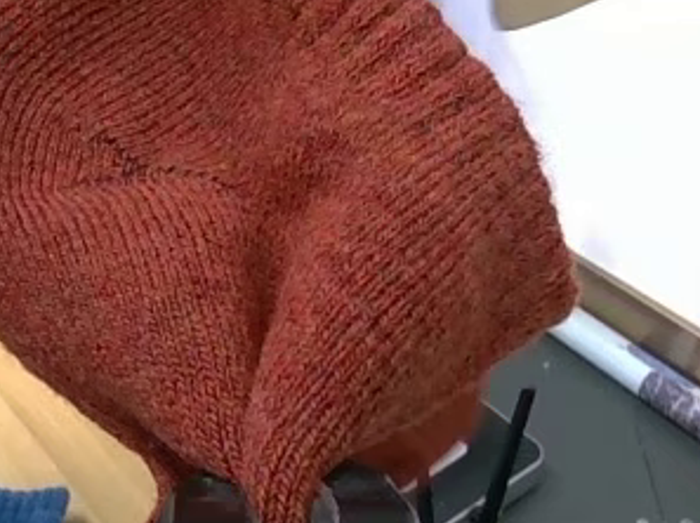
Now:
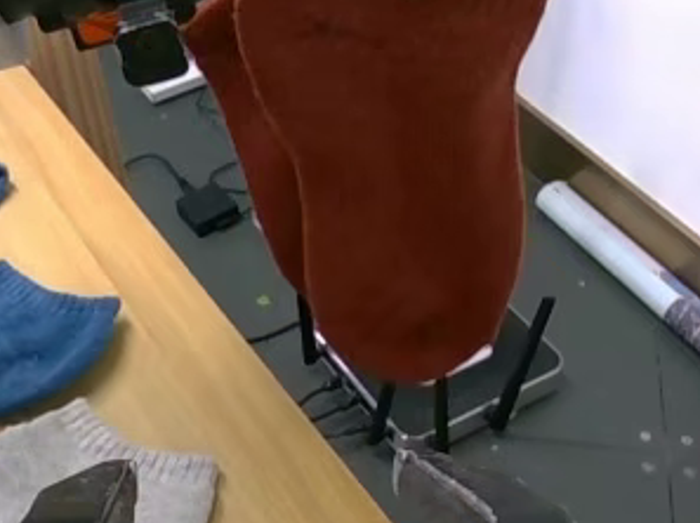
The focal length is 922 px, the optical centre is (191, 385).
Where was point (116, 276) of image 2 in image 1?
[60, 456]
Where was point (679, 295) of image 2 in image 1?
[652, 369]
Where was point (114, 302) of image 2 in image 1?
[60, 495]
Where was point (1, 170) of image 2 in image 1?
out of view
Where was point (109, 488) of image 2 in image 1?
on the gripper
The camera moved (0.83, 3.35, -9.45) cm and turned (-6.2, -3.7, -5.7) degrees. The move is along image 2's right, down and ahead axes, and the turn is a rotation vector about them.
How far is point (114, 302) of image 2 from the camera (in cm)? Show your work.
Same point in image 1: (60, 495)
Lens distortion: small
With the camera's turn undone = (60, 495) rotated by (6.2, 3.7, 5.7) degrees = (116, 384)
Parallax in y = 384 − 302 = 82 px
Pixels from centre = 384 − 385 = -1 px
Depth = (focal length × move down − pixels from centre × move ahead) ÷ parallax = (922 × 3.35 − (-1) × (-9.45)) ÷ 82 = (3088.7 − 9.45) ÷ 82 = 3079.25 ÷ 82 = 37.6 cm
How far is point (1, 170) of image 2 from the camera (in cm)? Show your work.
Same point in image 1: out of view, so can't triangulate
Depth by eye ≈ 46.2 cm
